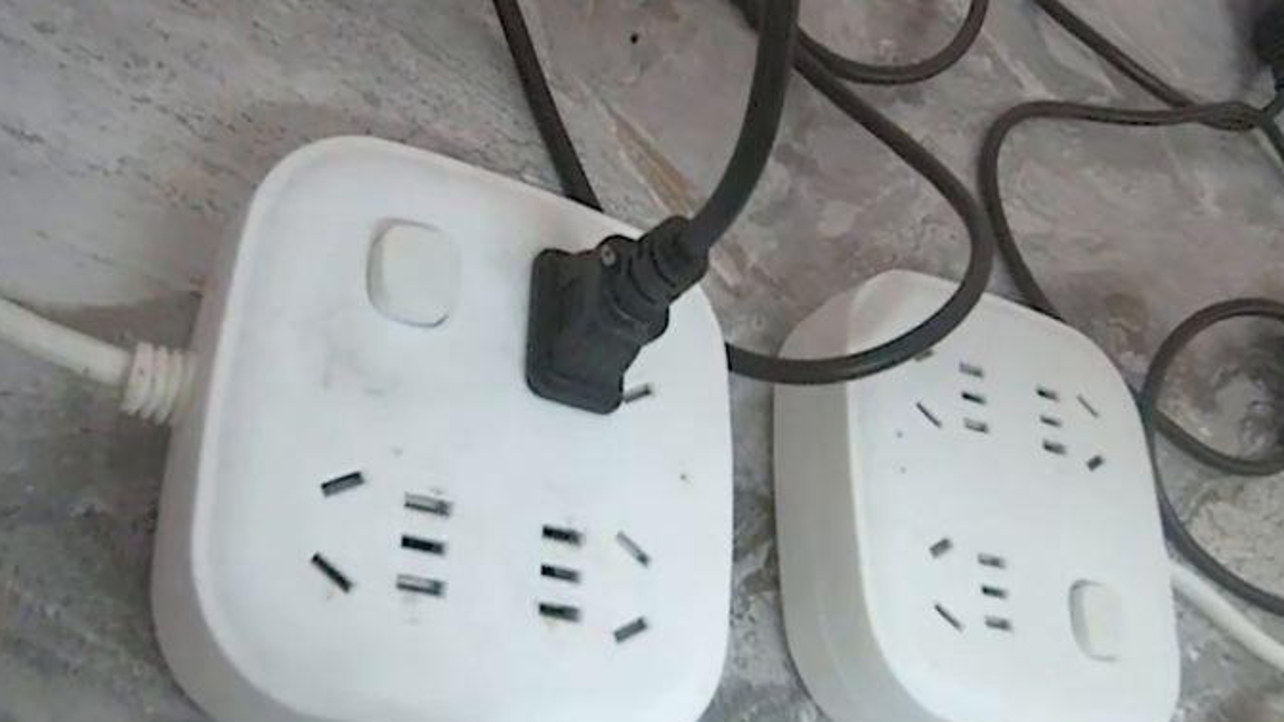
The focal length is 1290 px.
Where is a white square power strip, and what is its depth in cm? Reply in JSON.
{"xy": [446, 556], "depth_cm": 20.5}
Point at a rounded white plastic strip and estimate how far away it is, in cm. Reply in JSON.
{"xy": [140, 373], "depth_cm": 19.8}
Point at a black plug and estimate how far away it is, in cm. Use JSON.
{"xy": [599, 293], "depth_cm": 21.4}
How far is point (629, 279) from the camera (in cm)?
20.9
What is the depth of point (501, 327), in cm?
22.6
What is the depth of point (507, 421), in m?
0.220
